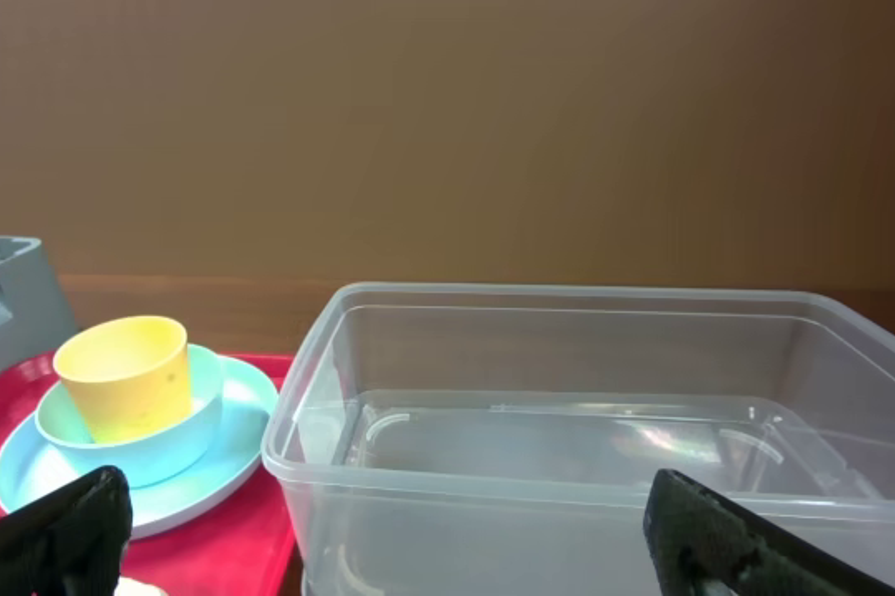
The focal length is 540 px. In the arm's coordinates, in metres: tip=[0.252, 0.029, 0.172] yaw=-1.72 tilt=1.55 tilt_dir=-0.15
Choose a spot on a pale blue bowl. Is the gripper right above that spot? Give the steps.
Pale blue bowl: pixel (154, 456)
Spot straight below the gripper: below the image
Gap right in the image ≈ -0.144 m
Gap up in the image ≈ 0.173 m
Image right, in the arm's axes = (cos(yaw), sin(yaw)) = (cos(-1.72), sin(-1.72)) = (-0.149, -0.989)
Image up, in the arm's axes = (-sin(yaw), cos(yaw)) = (0.989, -0.149)
Move = gap right × image right + gap up × image up = -0.144 × (-0.149, -0.989) + 0.173 × (0.989, -0.149) = (0.193, 0.117) m
New position = tip + move = (0.252, 0.029) + (0.193, 0.117) = (0.445, 0.146) m
Length of the move = √(0.193² + 0.117²) = 0.226 m
Lined up (within 0.02 m)? 0.226 ≥ 0.02, so no
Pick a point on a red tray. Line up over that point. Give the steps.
Red tray: pixel (217, 557)
Spot straight below the gripper: below the image
Gap right in the image ≈ -0.101 m
Gap up in the image ≈ 0.135 m
Image right, in the arm's axes = (cos(yaw), sin(yaw)) = (cos(-1.72), sin(-1.72)) = (-0.149, -0.989)
Image up, in the arm's axes = (-sin(yaw), cos(yaw)) = (0.989, -0.149)
Move = gap right × image right + gap up × image up = -0.101 × (-0.149, -0.989) + 0.135 × (0.989, -0.149) = (0.149, 0.080) m
New position = tip + move = (0.252, 0.029) + (0.149, 0.080) = (0.401, 0.109) m
Length of the move = √(0.149² + 0.080²) = 0.169 m
Lined up before the move (within 0.02 m)? 0.169 ≥ 0.02, so no
